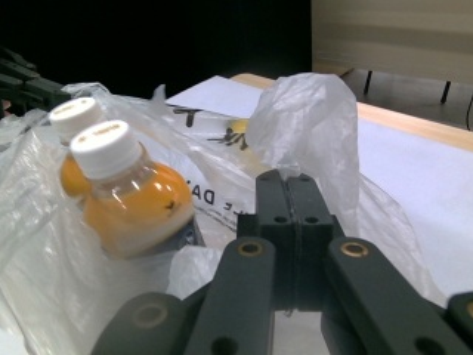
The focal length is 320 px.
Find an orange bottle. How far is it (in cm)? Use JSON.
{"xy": [138, 212], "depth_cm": 16.0}
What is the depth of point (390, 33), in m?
1.395
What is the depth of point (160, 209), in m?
0.164
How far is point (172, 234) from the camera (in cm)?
17.0
